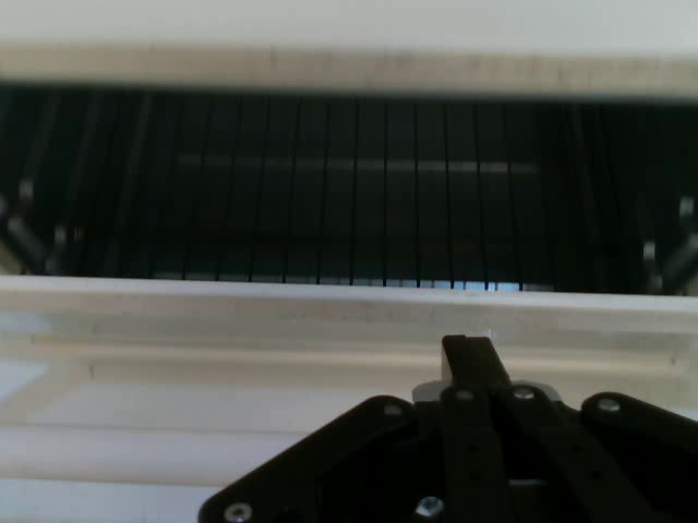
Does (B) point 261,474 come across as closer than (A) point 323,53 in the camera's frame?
Yes

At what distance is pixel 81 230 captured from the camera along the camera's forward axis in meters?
0.47

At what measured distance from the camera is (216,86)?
0.22m

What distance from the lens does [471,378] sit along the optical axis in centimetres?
14.9

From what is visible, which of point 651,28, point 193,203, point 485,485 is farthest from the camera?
point 193,203

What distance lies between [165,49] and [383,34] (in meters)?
0.07

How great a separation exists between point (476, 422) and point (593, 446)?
0.02 meters

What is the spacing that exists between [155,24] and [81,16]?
23mm

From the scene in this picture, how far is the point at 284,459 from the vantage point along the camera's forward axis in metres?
0.12

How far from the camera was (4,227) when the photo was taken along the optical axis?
1.286 feet

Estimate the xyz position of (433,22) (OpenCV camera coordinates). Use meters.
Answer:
(0.026, -0.073, 0.204)

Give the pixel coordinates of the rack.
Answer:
[350, 207]

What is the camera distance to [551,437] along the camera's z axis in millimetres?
113

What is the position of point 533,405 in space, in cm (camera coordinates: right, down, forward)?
(3.6, 2.9, 13.0)

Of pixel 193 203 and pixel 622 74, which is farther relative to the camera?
pixel 193 203

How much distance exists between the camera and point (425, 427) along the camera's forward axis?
13.2 centimetres

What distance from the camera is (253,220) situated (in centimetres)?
49.9

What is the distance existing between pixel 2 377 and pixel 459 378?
1.358 feet
